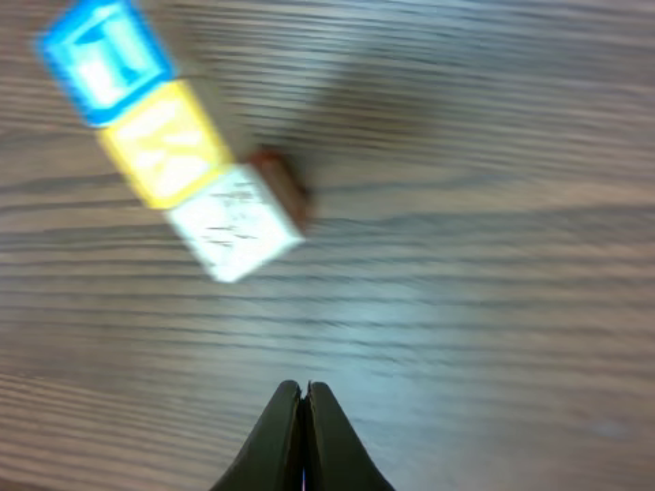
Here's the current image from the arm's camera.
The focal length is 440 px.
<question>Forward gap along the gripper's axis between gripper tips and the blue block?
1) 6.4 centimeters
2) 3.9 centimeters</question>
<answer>1) 6.4 centimeters</answer>
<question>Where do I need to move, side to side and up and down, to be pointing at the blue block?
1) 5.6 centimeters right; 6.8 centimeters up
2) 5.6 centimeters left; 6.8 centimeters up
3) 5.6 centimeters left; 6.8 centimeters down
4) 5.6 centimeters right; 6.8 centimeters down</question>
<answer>2) 5.6 centimeters left; 6.8 centimeters up</answer>
